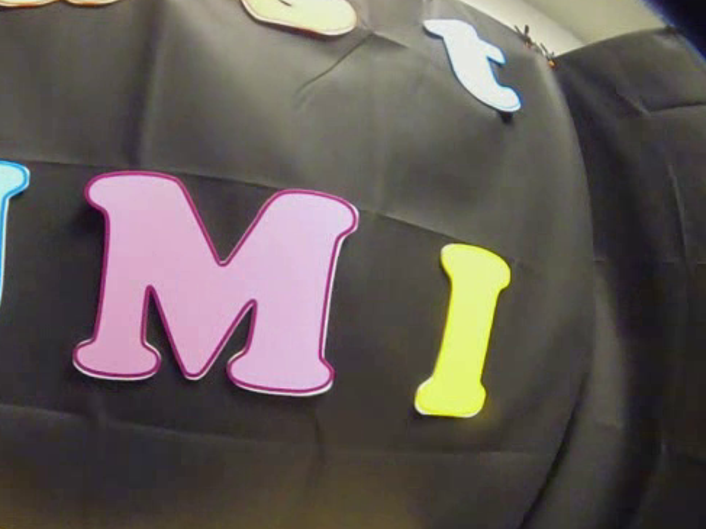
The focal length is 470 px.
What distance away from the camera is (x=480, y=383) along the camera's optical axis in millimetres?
730

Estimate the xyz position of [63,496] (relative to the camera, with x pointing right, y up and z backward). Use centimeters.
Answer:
(-38.4, -36.7, -47.2)

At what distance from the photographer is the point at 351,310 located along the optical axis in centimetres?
62.3

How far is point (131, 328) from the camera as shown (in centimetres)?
50.3

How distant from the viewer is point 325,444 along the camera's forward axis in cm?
62.1

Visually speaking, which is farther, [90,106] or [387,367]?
[387,367]

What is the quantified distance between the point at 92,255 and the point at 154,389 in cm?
20.9

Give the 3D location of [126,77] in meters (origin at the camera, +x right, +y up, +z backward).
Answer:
(-0.238, 0.279, -0.492)

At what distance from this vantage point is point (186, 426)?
0.541 meters

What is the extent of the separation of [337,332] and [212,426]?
0.221m

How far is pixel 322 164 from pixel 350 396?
352 mm

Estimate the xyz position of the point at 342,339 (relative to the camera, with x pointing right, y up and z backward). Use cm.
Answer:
(-1.3, -11.3, -62.2)

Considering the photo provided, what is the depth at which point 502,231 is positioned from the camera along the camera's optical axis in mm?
728

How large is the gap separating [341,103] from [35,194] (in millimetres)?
415

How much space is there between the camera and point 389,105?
64.8 centimetres

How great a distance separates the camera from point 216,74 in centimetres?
53.9

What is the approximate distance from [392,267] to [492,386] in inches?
11.52

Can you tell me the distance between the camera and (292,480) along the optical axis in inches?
23.95

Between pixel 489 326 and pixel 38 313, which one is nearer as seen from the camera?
pixel 38 313

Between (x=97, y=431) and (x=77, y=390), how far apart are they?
0.072 meters
